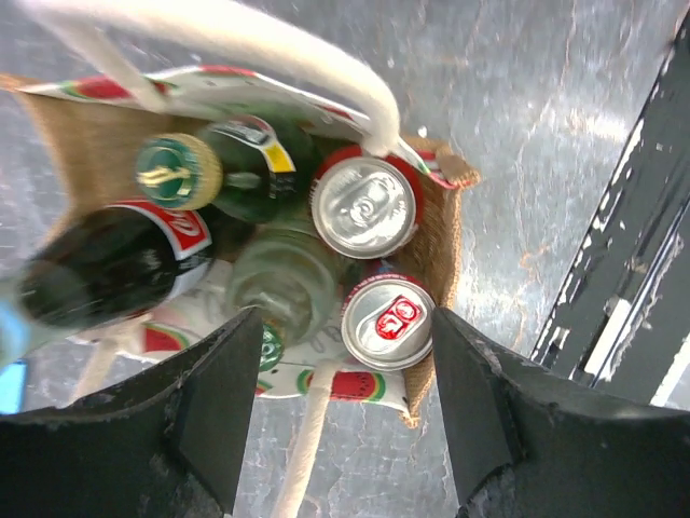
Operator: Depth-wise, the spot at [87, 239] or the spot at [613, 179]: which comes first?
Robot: the spot at [87, 239]
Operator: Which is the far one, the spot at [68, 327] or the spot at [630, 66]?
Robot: the spot at [630, 66]
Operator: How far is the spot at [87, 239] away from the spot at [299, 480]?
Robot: roughly 13.6 centimetres
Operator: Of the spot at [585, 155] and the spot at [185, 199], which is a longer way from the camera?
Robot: the spot at [585, 155]
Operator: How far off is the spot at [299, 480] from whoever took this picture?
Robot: roughly 18.5 centimetres
